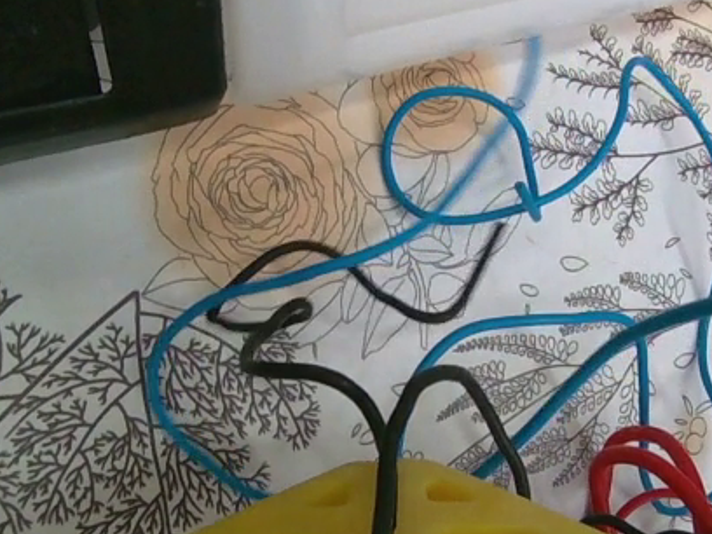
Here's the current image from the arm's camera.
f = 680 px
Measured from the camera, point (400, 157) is 0.135 m away.
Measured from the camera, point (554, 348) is 0.142 m away.
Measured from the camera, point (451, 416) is 0.132 m away.
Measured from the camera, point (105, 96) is 0.084 m away.
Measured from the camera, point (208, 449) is 0.116 m away.
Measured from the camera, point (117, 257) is 0.114 m away.
